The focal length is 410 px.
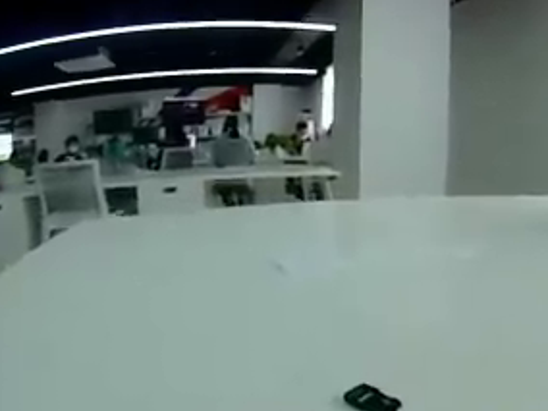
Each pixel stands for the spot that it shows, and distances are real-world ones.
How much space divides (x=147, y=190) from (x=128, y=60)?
3852 millimetres

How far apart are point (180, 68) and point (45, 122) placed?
84.98 inches

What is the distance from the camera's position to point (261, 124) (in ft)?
18.595

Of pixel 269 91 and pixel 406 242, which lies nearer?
pixel 406 242

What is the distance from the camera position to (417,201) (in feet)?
3.350

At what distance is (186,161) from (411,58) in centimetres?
243.6

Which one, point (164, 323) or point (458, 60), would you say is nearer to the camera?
point (164, 323)

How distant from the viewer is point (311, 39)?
5216 mm

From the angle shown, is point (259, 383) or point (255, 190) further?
point (255, 190)

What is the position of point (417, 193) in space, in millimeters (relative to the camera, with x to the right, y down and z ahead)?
(997, -87, 2740)

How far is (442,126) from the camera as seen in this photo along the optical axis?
2.672 m

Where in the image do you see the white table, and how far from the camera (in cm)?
(132, 332), 34.2 cm

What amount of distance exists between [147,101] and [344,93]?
352.3 cm

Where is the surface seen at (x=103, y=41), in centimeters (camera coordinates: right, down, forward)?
(-230.5, -207.6, 467.3)

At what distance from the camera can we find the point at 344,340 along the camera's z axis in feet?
1.001

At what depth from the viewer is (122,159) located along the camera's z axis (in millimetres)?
4594

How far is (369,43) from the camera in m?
2.539

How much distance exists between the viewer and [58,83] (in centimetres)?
518.2
